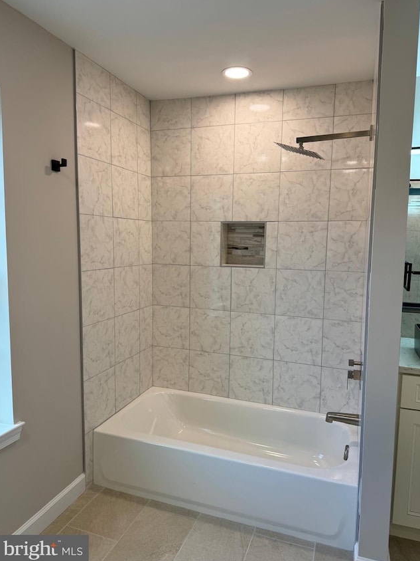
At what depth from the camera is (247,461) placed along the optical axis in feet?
7.02

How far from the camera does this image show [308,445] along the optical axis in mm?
2682

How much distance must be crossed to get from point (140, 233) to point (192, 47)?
4.20 ft

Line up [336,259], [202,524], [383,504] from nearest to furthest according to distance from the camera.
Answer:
1. [383,504]
2. [202,524]
3. [336,259]

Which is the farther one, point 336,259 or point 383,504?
point 336,259

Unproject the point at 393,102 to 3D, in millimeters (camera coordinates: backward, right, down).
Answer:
(-1572, 744, -719)

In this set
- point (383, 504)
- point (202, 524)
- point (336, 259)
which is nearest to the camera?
point (383, 504)

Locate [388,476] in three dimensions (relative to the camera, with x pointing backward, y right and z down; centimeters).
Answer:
(-173, 80, 88)

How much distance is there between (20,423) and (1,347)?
38cm

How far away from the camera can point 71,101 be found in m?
2.15

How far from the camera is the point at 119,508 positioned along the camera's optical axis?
2.28m

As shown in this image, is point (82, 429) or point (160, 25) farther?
point (82, 429)

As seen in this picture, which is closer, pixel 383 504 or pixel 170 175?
pixel 383 504

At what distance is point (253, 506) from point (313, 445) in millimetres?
723

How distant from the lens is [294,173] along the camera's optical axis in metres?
2.63

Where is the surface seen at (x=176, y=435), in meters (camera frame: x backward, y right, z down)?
(-2.90, -0.25, 1.16)

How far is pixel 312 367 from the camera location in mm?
2703

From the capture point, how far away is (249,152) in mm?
2722

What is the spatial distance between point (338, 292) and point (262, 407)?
3.24ft

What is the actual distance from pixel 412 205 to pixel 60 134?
219 cm

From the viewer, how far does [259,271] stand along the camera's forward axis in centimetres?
278

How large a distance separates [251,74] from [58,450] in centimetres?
249

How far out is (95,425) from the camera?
8.13 feet
